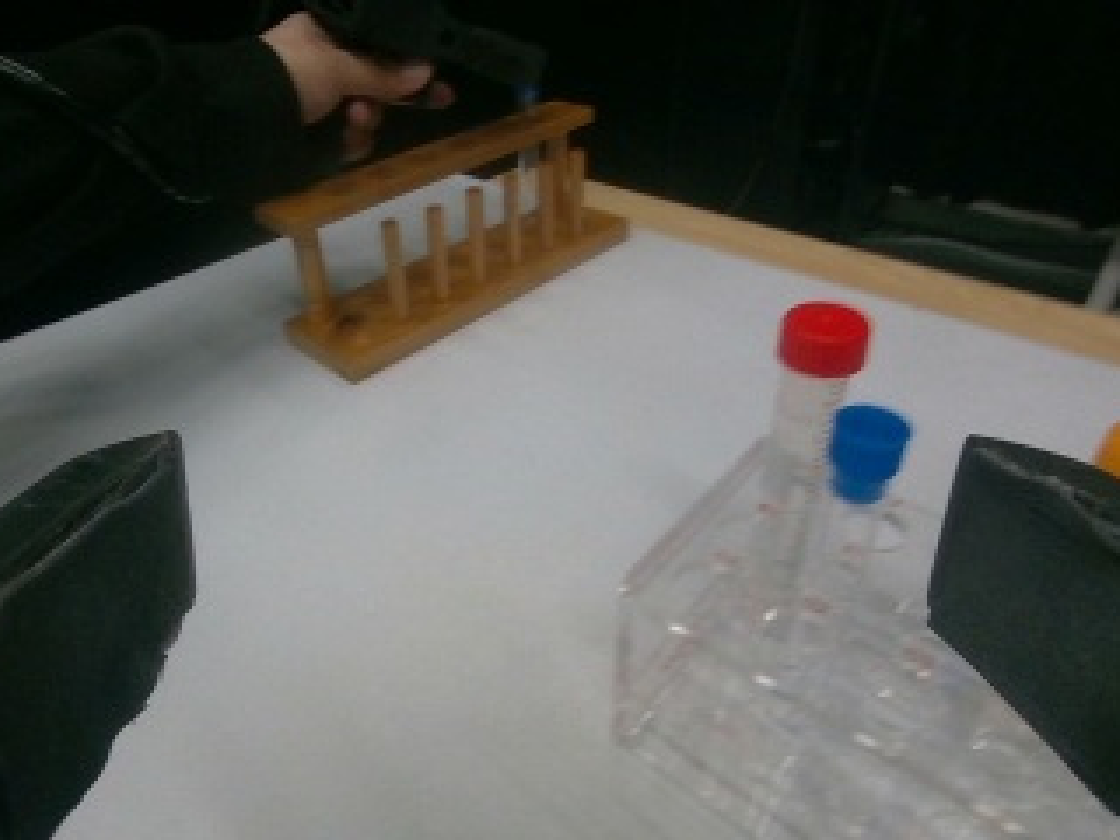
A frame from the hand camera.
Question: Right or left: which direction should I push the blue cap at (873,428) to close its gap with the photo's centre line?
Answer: left

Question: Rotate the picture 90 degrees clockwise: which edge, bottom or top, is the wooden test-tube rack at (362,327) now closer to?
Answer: top

